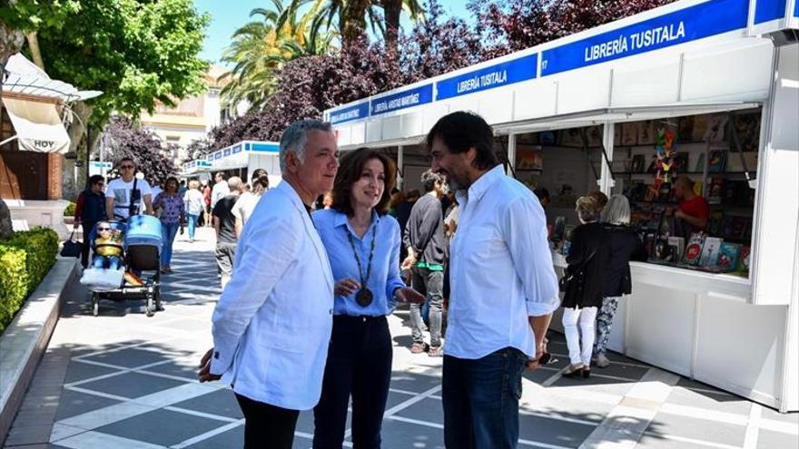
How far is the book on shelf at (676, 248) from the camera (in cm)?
680.9
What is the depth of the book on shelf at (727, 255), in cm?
605.1
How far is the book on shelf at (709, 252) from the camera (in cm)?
625.8
